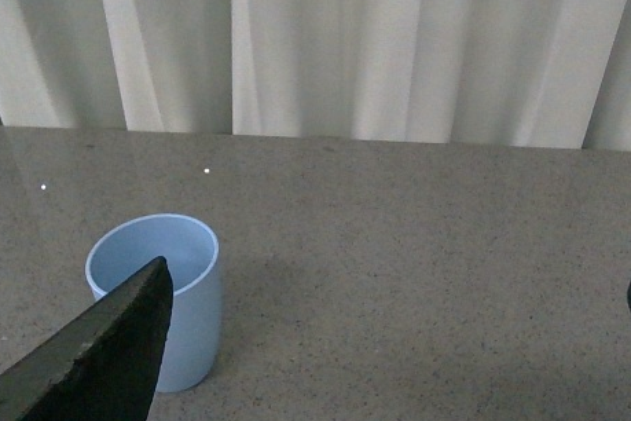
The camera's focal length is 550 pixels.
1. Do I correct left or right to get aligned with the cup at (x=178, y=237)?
My answer: left.
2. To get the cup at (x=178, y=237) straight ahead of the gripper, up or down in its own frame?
It's down in the gripper's frame.
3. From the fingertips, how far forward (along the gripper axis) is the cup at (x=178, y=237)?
About 21.8 centimetres.
